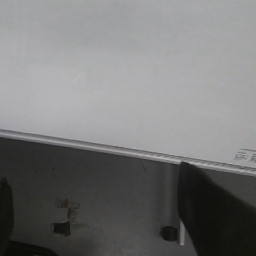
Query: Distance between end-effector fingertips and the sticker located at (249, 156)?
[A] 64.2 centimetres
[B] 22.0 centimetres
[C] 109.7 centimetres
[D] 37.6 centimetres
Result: [D] 37.6 centimetres
